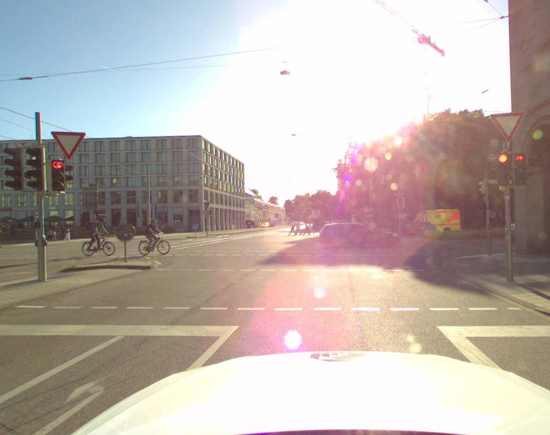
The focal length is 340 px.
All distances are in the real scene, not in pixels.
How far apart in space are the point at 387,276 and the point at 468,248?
1019 centimetres

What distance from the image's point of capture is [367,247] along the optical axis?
1956cm

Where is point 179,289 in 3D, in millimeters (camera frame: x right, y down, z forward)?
(-2130, 1651, 8519)

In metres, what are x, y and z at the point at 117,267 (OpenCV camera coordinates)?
(-5.12, 1.67, 12.69)

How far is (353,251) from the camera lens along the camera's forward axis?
17323 millimetres

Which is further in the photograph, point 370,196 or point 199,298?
point 370,196

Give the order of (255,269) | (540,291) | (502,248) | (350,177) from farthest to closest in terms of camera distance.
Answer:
(350,177) → (502,248) → (255,269) → (540,291)

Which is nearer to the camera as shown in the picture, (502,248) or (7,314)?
(7,314)

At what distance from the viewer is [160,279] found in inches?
404

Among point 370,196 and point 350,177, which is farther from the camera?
point 350,177

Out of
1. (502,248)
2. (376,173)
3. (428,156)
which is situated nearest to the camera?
(502,248)

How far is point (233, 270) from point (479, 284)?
7427 mm

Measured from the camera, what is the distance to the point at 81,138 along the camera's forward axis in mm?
10299

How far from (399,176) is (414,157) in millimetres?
3107

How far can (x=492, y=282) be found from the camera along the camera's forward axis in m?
7.71

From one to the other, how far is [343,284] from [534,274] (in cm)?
506

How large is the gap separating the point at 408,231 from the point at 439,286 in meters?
24.1

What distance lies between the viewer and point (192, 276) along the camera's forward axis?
10.5 meters

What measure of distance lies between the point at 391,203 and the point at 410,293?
37.2 metres

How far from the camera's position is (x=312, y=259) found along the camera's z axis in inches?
574

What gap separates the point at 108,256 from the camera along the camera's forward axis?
19315mm

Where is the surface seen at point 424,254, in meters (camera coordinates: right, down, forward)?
(7.03, 1.71, 15.13)

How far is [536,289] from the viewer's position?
6.51m
